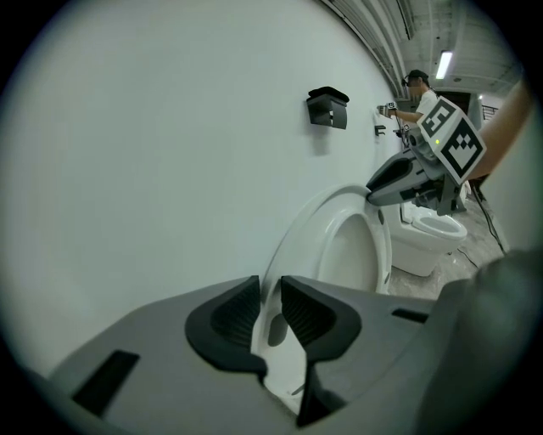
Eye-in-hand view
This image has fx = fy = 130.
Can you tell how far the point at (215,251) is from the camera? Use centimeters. Around 37 centimeters.
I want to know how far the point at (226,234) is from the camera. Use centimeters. Roughly 38 centimeters.
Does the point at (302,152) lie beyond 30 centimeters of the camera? yes
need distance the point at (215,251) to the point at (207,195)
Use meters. ~0.17 meters
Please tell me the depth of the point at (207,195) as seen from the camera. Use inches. That's 13 inches.
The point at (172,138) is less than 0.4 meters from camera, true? yes
